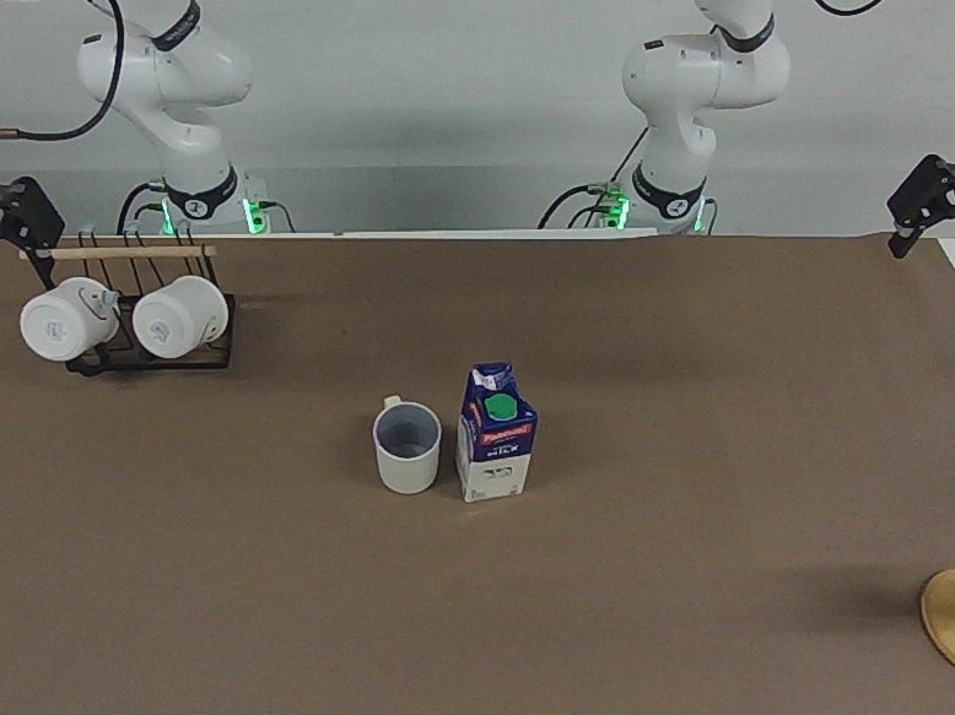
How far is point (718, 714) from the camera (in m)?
0.82
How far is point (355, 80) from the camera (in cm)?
168.9
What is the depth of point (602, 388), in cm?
107.7
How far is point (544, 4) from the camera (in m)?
1.57
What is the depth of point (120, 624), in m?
0.87
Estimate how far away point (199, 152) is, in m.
1.20
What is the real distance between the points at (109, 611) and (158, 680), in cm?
10.7
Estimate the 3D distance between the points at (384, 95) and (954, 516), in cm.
136.9
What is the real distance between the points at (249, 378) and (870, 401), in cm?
88.4
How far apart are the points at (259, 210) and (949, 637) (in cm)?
121.8
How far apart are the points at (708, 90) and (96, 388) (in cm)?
99.0
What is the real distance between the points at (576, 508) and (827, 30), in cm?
132.7
